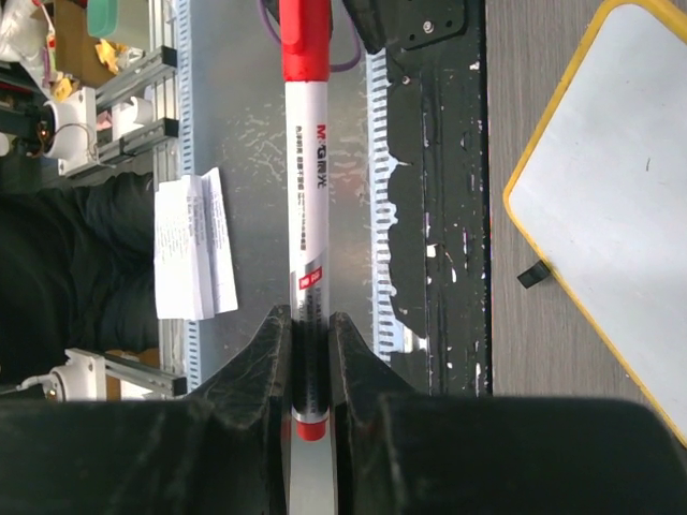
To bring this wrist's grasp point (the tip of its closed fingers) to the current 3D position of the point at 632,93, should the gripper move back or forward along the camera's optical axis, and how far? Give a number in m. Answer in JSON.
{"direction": "forward", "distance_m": 0.082}

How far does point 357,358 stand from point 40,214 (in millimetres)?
1110

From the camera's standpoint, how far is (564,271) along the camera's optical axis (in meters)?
0.364

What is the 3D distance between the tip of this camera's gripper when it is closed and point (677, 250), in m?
0.214

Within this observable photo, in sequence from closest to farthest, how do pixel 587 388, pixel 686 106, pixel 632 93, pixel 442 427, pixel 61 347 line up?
pixel 442 427 < pixel 686 106 < pixel 632 93 < pixel 587 388 < pixel 61 347

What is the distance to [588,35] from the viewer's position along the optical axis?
23.6 cm

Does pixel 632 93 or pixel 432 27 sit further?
pixel 432 27

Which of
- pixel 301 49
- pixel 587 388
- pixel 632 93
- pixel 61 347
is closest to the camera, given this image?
pixel 301 49

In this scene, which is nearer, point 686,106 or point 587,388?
point 686,106

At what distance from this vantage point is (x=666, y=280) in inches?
10.61

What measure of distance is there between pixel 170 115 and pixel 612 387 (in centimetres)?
72.6

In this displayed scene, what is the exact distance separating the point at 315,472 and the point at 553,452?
609mm

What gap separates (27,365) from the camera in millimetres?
919

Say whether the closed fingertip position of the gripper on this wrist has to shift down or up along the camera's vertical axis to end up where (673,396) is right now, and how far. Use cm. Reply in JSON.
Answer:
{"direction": "down", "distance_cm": 7.3}

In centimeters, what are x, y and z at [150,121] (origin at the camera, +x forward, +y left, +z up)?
(79.7, 33.7, 23.8)

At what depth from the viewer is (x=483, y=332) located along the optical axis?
1.444 ft

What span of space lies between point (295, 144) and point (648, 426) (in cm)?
9.1

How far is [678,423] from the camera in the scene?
1.055 ft

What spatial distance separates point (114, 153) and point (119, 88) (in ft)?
0.390

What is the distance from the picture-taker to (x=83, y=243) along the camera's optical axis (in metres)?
0.997

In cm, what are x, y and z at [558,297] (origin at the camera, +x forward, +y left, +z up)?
(39.9, -18.2, -3.4)

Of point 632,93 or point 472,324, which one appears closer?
point 632,93

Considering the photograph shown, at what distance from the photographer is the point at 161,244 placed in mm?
773

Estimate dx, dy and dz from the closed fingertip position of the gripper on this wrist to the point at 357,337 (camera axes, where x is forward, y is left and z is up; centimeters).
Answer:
(-3.4, -1.3, 0.0)

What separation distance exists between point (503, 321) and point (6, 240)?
0.958 metres

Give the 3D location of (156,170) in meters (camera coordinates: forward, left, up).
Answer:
(0.804, 0.331, 0.154)

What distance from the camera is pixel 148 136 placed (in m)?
0.768
